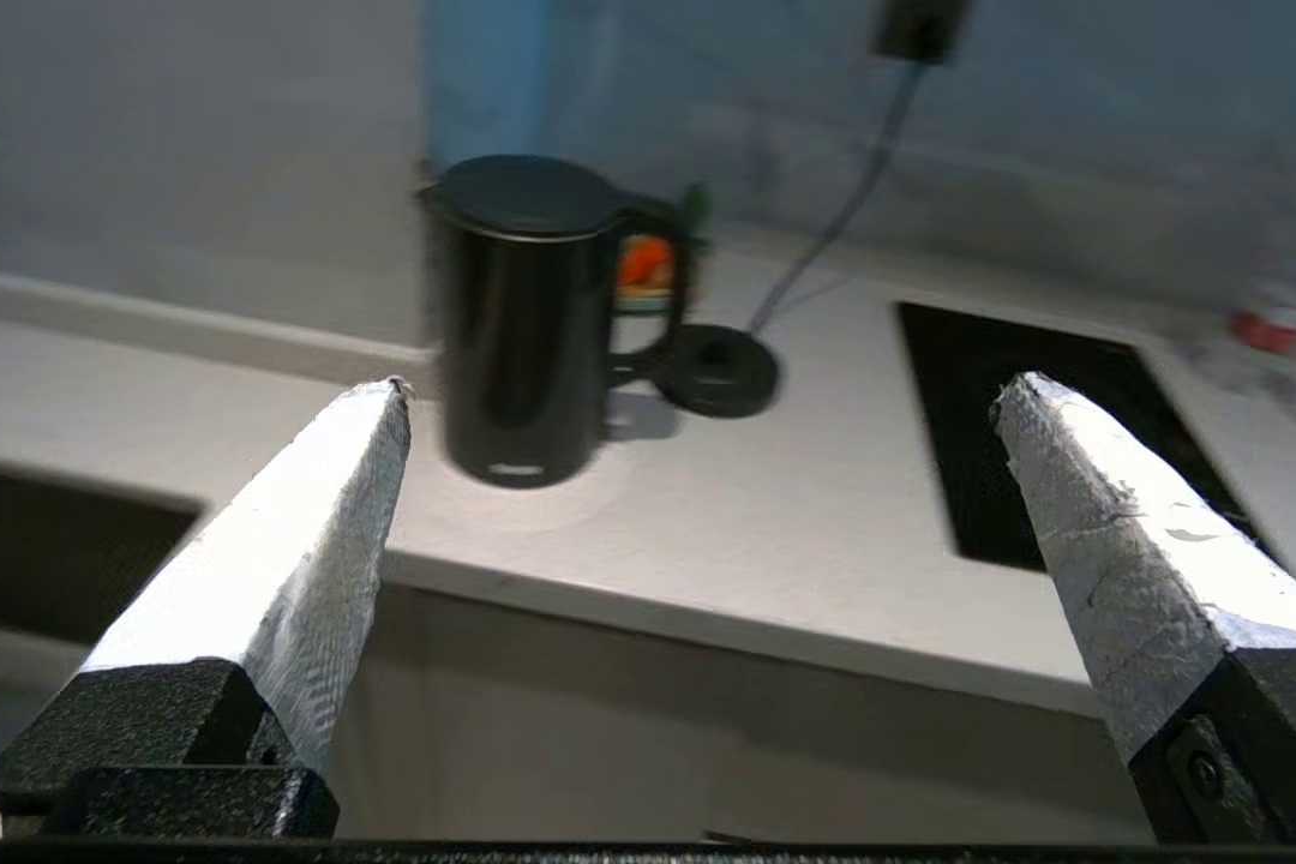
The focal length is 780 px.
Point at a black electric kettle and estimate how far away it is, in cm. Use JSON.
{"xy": [532, 220], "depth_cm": 50.8}
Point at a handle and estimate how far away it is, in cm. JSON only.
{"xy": [649, 214], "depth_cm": 53.4}
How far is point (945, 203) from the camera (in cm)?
94.4
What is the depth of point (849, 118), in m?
0.888
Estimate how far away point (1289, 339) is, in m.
0.883
